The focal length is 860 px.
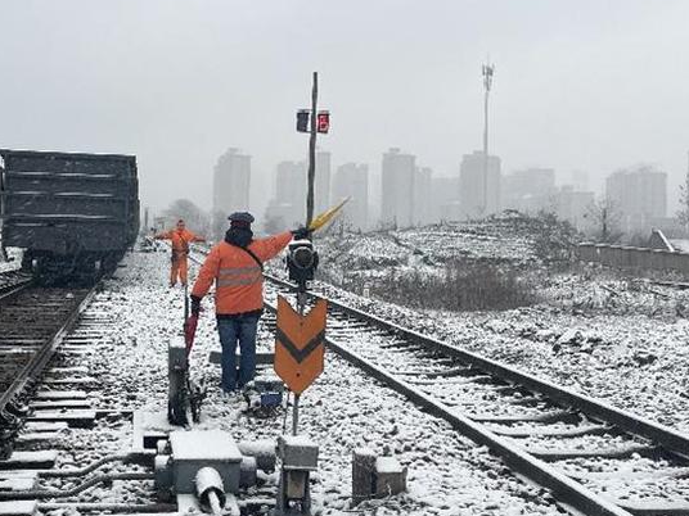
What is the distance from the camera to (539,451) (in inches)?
259

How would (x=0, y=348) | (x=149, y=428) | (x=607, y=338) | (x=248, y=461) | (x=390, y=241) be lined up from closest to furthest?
(x=248, y=461)
(x=149, y=428)
(x=0, y=348)
(x=607, y=338)
(x=390, y=241)

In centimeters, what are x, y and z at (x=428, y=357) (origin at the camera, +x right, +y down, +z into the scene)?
(111, 131, 1137)

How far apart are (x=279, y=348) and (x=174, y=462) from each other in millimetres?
1361

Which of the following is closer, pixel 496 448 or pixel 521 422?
pixel 496 448

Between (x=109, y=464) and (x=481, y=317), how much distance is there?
1257 cm

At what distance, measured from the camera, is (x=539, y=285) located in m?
25.4

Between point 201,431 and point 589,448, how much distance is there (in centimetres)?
304

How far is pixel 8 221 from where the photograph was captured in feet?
63.9

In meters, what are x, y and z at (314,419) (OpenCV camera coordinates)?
(-0.26, 1.39, 7.50)

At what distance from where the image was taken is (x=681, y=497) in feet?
18.6

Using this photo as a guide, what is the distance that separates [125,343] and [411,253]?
28.5m

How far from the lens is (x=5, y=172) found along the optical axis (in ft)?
63.8

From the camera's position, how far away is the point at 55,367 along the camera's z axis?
9.49 metres

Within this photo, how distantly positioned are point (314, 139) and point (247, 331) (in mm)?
6273

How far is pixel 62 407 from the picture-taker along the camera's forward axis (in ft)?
24.7

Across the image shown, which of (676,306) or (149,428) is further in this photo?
(676,306)

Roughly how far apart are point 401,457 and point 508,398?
2.78 meters

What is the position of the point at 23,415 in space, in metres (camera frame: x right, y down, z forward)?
(-2.63, 1.29, 7.17)

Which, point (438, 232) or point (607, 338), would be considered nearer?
point (607, 338)

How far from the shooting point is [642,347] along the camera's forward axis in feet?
41.5

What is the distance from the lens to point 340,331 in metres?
13.6

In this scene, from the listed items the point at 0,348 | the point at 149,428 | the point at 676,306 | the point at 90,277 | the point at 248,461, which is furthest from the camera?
the point at 90,277
